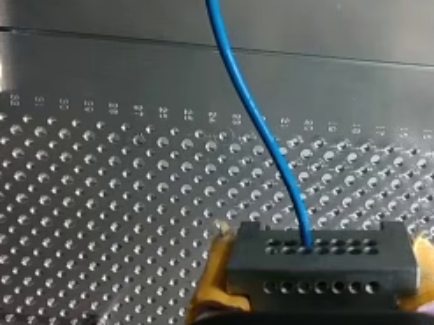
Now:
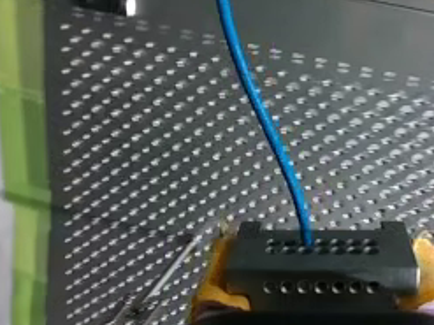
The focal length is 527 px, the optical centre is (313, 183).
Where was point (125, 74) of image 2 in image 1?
[2, 153]
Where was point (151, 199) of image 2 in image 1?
[47, 284]
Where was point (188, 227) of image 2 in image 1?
[93, 307]
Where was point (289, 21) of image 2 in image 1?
[173, 79]
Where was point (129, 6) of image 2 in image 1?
[0, 81]
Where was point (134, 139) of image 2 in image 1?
[20, 222]
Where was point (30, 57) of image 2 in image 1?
out of view
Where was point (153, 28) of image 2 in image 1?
[28, 102]
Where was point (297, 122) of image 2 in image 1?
[197, 179]
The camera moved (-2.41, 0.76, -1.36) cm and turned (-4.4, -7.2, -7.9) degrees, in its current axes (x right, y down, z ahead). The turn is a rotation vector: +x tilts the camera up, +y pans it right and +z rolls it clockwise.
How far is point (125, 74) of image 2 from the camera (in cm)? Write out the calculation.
In image 1: (2, 153)
Lens distortion: small
With the camera's turn undone = (2, 153) rotated by (4.4, 7.2, 7.9) degrees = (92, 79)
Disparity in x = 92 - 125 = -33 px
Pixels from centre = 92 - 313 = -221 px
Depth = (focal length * move right - pixels from centre * move ahead) / disparity = (527 * (-2.41) - (-221) * (-1.36)) / (-33) = (-1270.07 - 300.56) / (-33) = -1570.63 / (-33) = 47.6 cm
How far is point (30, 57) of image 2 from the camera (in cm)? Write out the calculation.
In image 1: out of view, so can't triangulate
Depth by eye: about 49.1 cm
